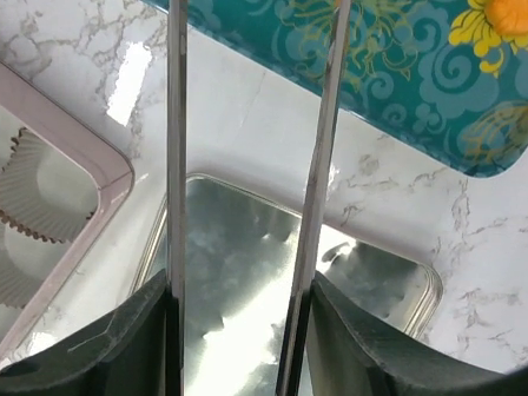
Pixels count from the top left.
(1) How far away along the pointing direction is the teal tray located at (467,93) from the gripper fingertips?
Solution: 145 mm
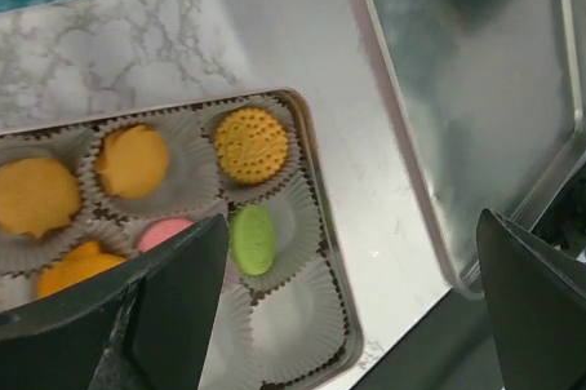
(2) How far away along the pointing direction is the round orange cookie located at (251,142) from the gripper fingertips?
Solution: 134 mm
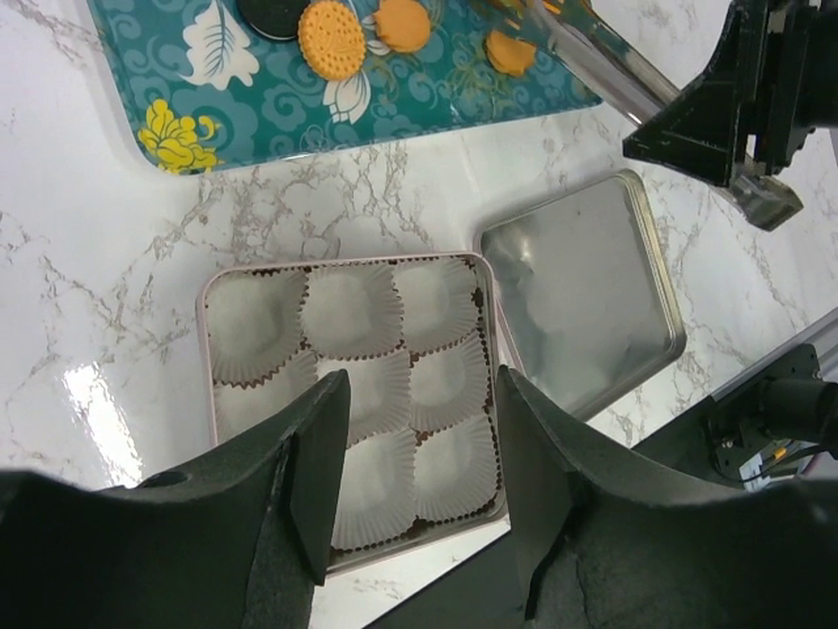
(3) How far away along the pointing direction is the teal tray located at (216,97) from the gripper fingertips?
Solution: 228 mm
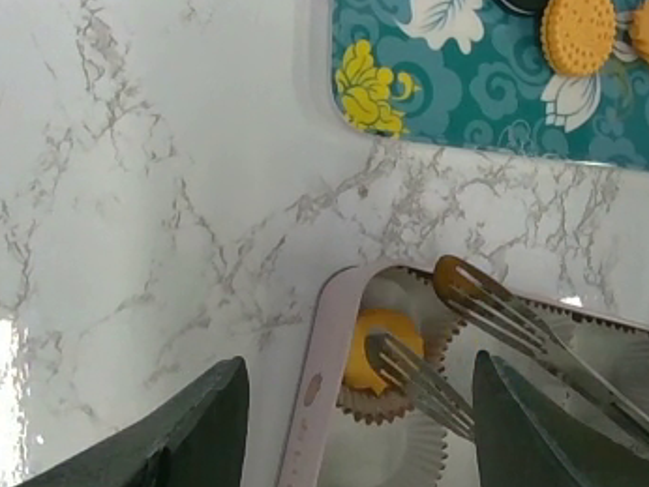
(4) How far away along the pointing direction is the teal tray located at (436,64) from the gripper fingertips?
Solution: 240 mm
